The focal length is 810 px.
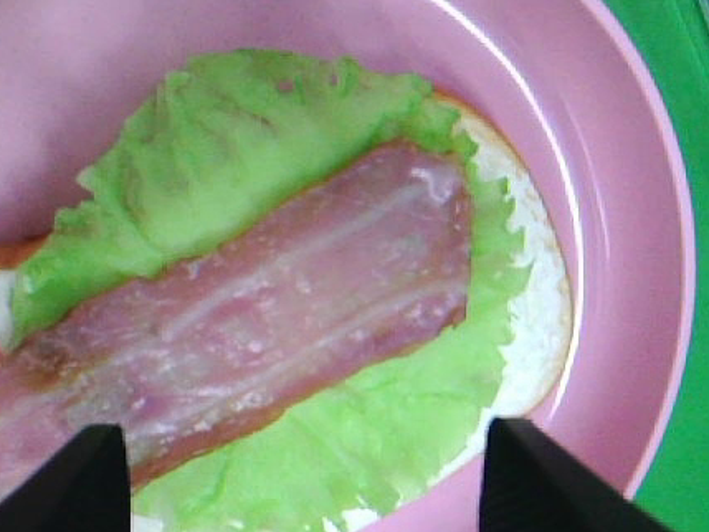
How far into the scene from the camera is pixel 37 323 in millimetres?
173

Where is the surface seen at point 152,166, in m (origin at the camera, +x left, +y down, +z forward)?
(0.044, -0.022, 0.174)

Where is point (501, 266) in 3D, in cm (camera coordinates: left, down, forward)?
(-3.6, 0.0, 20.2)

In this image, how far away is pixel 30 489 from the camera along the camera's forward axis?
0.307ft

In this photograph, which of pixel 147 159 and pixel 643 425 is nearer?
pixel 147 159

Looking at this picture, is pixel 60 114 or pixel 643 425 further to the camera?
pixel 643 425

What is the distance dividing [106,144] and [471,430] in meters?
0.116

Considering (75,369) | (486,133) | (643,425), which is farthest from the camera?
(643,425)

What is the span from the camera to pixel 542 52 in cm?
20.2

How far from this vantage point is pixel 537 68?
0.206 m

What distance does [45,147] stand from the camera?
0.184 metres

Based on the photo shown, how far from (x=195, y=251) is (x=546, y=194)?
0.093 m

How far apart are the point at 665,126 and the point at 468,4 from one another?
0.182ft

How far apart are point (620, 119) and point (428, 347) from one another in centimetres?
7.3

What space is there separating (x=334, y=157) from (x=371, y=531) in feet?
0.372

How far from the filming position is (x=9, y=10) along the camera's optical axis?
163 mm

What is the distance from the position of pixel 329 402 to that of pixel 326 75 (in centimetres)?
7.7

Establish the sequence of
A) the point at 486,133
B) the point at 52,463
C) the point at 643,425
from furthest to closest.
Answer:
the point at 643,425, the point at 486,133, the point at 52,463

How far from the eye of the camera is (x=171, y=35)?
186 mm

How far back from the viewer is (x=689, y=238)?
212 millimetres

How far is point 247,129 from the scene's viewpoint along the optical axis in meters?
0.178

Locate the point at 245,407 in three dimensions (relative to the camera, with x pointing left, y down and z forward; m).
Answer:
(0.025, 0.033, 0.186)

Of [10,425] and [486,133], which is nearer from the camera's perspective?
[10,425]
